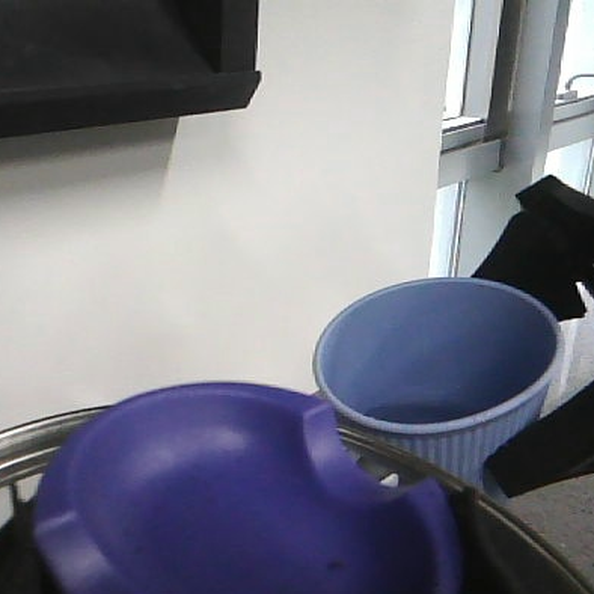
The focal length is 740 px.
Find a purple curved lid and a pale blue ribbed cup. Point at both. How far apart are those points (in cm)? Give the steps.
Purple curved lid: at (219, 543), depth ~ 10.1 cm
Pale blue ribbed cup: at (440, 365), depth ~ 30.0 cm
Difference across the image ~ 8.1 cm
Depth difference = 30.0 - 10.1 = 19.9 cm
Distance = sqrt(difference across the image**2 + depth difference**2) = sqrt(8.1**2 + 19.9**2) = 21.5 cm
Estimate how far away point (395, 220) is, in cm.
76.8
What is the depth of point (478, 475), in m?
0.261
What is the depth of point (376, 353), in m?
0.299
